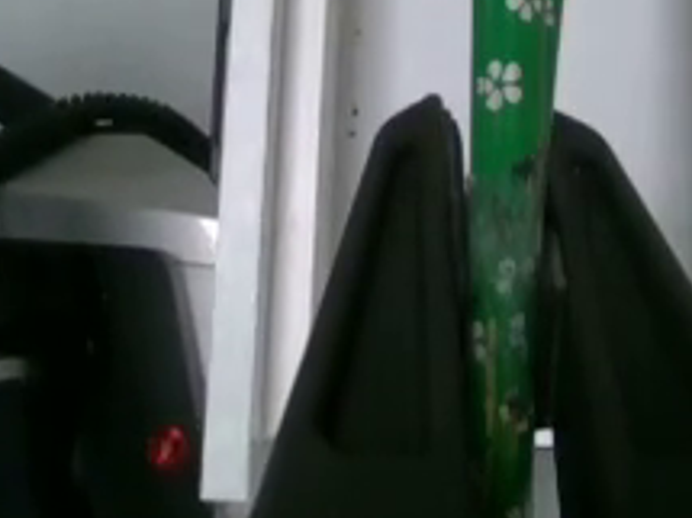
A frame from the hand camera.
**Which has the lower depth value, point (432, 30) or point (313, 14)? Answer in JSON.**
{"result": "point (313, 14)"}

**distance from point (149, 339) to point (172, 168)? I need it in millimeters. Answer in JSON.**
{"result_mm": 123}

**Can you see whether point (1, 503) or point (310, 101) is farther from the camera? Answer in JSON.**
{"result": "point (1, 503)"}

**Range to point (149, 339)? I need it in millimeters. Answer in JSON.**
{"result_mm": 726}

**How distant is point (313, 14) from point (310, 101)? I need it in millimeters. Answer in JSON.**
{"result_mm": 40}

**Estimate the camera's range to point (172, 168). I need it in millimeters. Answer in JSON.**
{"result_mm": 758}

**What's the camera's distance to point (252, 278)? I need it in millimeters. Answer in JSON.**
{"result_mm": 411}

